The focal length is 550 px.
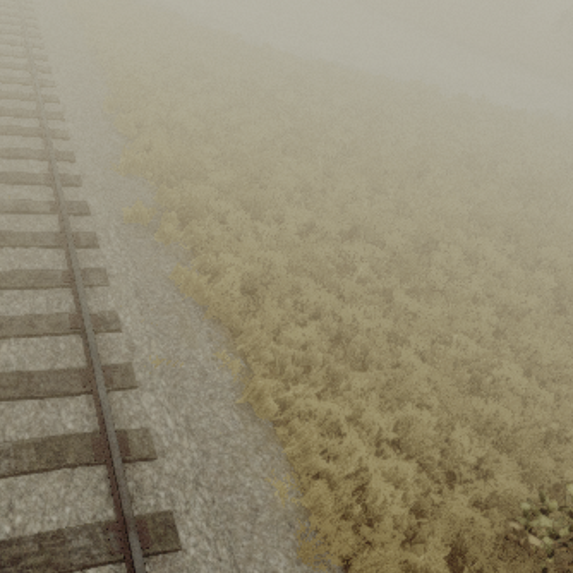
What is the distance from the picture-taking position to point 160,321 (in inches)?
308

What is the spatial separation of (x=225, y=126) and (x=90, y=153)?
5.02 m

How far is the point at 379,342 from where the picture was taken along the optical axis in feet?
30.1

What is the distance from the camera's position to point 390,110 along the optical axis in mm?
19910

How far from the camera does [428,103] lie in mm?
22898

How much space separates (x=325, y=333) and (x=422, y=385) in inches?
69.1

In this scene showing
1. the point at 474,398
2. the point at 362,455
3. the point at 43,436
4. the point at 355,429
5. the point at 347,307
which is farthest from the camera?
the point at 347,307

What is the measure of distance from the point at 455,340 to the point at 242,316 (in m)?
3.75

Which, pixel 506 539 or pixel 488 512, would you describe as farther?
pixel 488 512

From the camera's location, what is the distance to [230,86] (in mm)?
18285

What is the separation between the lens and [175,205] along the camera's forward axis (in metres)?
10.9

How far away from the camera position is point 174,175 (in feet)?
40.0

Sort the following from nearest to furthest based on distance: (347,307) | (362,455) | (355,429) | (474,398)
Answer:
(362,455) < (355,429) < (474,398) < (347,307)

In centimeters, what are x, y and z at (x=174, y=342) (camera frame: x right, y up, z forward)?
(-161, -79, 757)

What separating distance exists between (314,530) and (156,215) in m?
6.49

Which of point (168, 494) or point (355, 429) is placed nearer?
point (168, 494)

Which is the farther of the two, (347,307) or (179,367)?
(347,307)

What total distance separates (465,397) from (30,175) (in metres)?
8.25

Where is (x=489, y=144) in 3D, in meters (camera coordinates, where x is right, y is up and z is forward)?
(6.68, 4.74, 20.27)

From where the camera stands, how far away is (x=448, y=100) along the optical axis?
23.0 meters

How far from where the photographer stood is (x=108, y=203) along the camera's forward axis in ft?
32.3

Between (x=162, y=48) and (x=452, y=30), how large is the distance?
2784cm

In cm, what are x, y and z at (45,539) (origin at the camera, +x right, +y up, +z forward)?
(-222, -234, 467)
